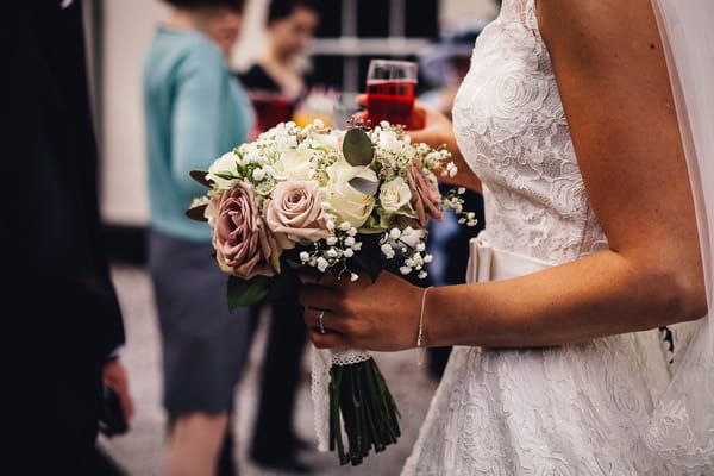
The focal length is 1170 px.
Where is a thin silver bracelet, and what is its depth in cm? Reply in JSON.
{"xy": [421, 319], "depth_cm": 119.5}
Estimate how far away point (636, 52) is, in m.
1.08
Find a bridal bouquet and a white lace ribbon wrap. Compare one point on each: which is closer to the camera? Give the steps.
Bridal bouquet: at (327, 235), depth ≈ 113.1 cm
White lace ribbon wrap: at (324, 386), depth ≈ 127.9 cm
Depths: 113.1 < 127.9
Closer: bridal bouquet
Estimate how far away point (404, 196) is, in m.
1.15
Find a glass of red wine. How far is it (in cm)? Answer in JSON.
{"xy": [390, 91], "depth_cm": 135.1}
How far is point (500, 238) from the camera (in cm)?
128.6
